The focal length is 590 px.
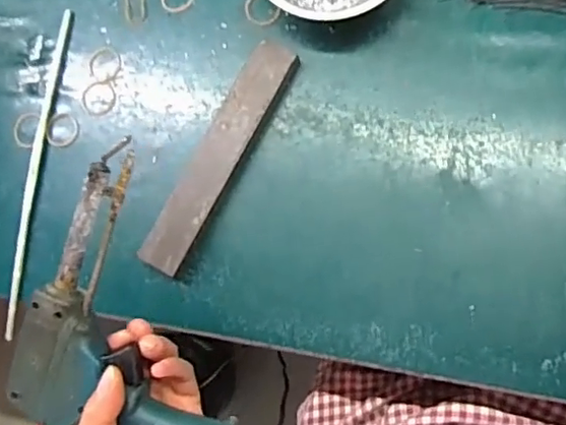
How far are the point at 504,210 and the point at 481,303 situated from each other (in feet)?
0.232

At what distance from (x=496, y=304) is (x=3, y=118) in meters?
0.434

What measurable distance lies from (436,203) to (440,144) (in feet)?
0.151

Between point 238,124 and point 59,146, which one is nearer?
point 238,124

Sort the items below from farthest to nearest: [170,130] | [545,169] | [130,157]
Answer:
[170,130], [545,169], [130,157]

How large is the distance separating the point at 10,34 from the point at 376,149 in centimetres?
34.1

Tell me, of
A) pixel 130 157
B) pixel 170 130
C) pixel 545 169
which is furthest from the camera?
pixel 170 130

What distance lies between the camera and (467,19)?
45.6cm

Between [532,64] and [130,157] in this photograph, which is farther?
[532,64]

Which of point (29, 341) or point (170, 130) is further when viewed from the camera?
point (170, 130)

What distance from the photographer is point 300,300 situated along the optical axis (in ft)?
1.481

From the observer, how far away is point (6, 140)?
515 millimetres

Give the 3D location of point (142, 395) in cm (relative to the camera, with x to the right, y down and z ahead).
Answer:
(-8.9, 11.6, 37.9)

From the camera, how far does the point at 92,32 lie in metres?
0.516

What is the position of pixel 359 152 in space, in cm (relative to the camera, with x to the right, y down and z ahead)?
(6.0, -4.7, 45.7)

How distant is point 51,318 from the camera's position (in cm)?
37.0

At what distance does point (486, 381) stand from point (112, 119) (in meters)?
0.361

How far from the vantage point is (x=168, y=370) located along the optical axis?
0.372m

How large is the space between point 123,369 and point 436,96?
30.0 centimetres

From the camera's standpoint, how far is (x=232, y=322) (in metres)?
0.458

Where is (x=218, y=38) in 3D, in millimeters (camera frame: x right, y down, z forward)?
(-53, -145, 492)

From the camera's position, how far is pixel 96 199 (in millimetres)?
363

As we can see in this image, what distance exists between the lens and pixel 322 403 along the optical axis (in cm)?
52.5
